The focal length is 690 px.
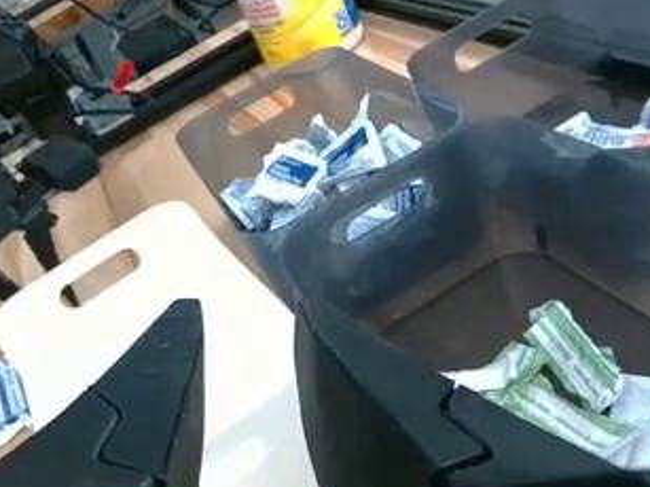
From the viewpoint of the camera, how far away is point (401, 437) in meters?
0.072

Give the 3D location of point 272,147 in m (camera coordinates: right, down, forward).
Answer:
(-0.042, -0.073, 0.523)

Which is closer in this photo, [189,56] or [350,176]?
[350,176]

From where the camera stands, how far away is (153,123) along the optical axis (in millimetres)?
759

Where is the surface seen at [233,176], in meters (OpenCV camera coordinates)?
(-0.071, -0.051, 0.522)

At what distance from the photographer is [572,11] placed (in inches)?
18.81

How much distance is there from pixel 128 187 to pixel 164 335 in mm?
596

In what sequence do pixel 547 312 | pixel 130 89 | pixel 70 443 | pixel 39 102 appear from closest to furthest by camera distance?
1. pixel 70 443
2. pixel 547 312
3. pixel 39 102
4. pixel 130 89

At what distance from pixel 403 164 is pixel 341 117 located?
16.5 centimetres

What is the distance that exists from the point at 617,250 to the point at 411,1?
0.461m

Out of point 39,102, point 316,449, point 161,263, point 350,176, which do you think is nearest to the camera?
point 316,449

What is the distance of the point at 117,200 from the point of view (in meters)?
0.642

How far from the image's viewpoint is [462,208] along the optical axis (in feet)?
1.263

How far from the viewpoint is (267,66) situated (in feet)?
2.498

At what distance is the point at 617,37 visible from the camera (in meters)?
0.477

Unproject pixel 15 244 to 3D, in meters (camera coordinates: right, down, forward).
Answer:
(-0.303, 0.001, 0.637)

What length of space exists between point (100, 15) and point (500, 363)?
1635mm

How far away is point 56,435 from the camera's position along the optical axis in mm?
62

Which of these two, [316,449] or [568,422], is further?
[568,422]

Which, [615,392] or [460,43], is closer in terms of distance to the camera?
[615,392]

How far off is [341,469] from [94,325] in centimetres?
33.7

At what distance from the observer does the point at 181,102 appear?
2.506ft

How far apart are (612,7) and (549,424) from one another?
0.942ft
